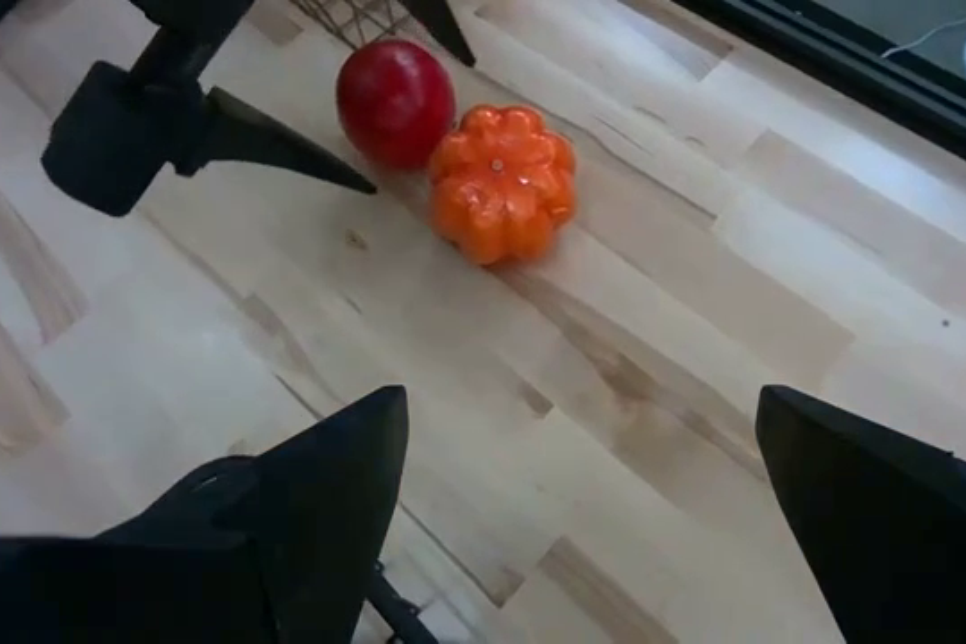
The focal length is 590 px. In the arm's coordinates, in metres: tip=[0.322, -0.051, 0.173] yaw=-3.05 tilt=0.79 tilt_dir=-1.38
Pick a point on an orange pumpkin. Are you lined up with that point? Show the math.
Orange pumpkin: at (503, 160)
Going straight down, the gripper lands at: (603, 515)
Gap right in the picture: about -0.042 m
Gap up in the picture: about 0.159 m
Picture right, in the arm's axes = (cos(yaw), sin(yaw)) = (cos(-3.05), sin(-3.05)) = (-0.996, -0.091)
Picture up, in the arm's axes = (-sin(yaw), cos(yaw)) = (0.091, -0.996)
Move = gap right * picture right + gap up * picture up = -0.042 * (-0.996, -0.091) + 0.159 * (0.091, -0.996) = (0.056, -0.155) m
Goal = tip + move = (0.322, -0.051) + (0.056, -0.155) = (0.378, -0.206) m
Length of the move = sqrt(0.056^2 + (-0.155)^2) = 0.165 m
Lined up (within 0.02 m)? 0.165 >= 0.02, so no
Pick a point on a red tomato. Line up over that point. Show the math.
Red tomato: at (392, 88)
Going straight down, the gripper lands at: (603, 515)
Gap right in the picture: about -0.105 m
Gap up in the picture: about 0.217 m
Picture right, in the arm's axes = (cos(yaw), sin(yaw)) = (cos(-3.05), sin(-3.05)) = (-0.996, -0.091)
Picture up, in the arm's axes = (-sin(yaw), cos(yaw)) = (0.091, -0.996)
Move = gap right * picture right + gap up * picture up = -0.105 * (-0.996, -0.091) + 0.217 * (0.091, -0.996) = (0.124, -0.207) m
Goal = tip + move = (0.322, -0.051) + (0.124, -0.207) = (0.446, -0.258) m
Length of the move = sqrt(0.124^2 + (-0.207)^2) = 0.241 m
Lined up before moving (within 0.02 m)? 0.241 >= 0.02, so no
